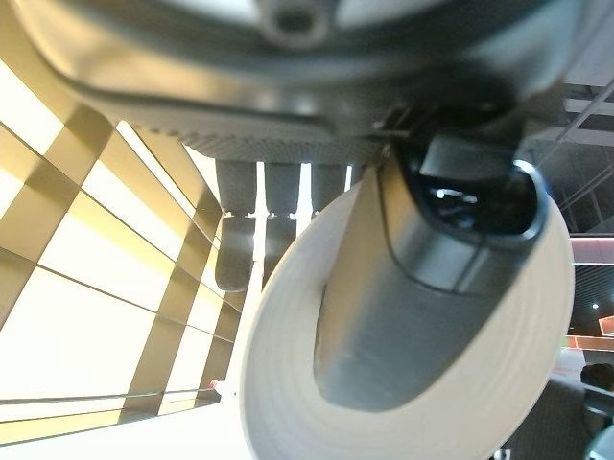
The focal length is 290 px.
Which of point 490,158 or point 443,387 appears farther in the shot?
point 443,387

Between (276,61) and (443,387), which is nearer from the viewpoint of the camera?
(276,61)

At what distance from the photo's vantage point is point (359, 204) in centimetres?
7.4

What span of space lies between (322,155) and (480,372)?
0.503ft

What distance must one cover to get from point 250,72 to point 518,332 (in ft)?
0.600

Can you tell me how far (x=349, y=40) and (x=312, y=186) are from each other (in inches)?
2.68

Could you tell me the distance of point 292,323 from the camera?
4.17 inches

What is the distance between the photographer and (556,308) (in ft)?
0.532

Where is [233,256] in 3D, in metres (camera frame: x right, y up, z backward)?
(-0.038, -0.006, -0.132)

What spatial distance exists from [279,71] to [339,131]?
2.0 centimetres

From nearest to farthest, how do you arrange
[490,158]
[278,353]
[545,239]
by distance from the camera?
[490,158]
[278,353]
[545,239]

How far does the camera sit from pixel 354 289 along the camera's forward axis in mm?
78

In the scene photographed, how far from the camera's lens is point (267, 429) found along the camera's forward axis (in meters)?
0.111

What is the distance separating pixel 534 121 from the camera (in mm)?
88

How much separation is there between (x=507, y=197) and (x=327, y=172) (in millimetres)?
67

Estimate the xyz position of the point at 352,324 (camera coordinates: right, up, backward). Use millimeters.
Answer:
(10, -22, -80)

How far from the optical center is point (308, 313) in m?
0.107

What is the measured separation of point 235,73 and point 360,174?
0.171 feet

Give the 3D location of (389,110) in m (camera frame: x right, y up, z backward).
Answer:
(0.016, 0.030, -0.066)

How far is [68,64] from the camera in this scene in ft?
0.192

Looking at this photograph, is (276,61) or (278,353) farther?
(278,353)

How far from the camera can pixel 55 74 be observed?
0.064 metres

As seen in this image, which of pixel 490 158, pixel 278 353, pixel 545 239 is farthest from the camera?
pixel 545 239
